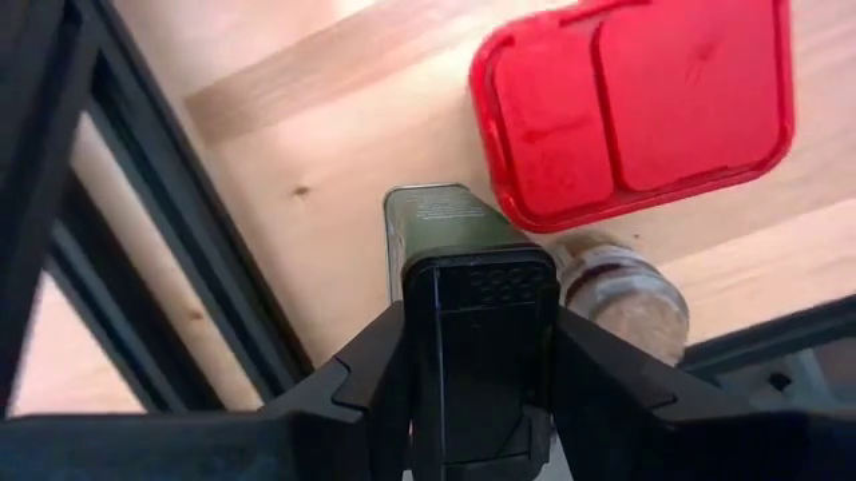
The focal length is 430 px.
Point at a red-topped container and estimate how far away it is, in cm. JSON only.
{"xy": [629, 108], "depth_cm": 9.5}
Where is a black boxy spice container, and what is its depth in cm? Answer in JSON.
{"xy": [476, 301], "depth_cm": 8.1}
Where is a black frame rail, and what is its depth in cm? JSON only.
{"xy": [201, 242], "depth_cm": 17.7}
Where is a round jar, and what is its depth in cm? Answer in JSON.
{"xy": [626, 297], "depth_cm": 13.2}
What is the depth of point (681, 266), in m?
0.187
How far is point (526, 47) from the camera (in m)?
0.094
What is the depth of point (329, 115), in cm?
17.8
